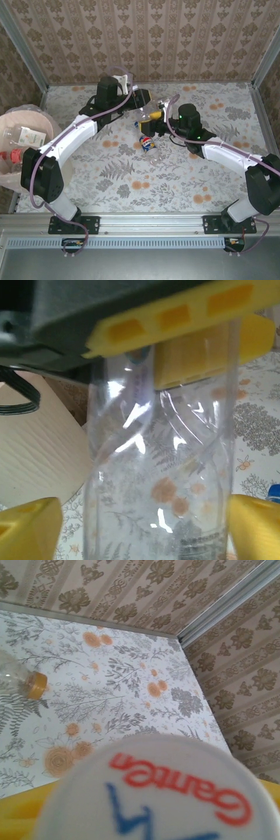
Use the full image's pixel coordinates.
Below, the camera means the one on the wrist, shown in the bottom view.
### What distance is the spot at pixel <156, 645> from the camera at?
64.4 centimeters

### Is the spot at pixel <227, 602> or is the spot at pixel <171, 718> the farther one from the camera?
the spot at pixel <227, 602>

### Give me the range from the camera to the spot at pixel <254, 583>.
60.8 centimeters

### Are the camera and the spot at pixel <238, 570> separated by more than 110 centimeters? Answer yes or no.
no

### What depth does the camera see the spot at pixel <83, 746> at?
37.3 centimeters

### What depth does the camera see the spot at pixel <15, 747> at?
31.3 centimeters

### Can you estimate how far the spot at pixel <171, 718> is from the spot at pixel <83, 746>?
24.0 centimeters

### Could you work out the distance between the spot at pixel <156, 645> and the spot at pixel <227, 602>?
25.3 centimeters

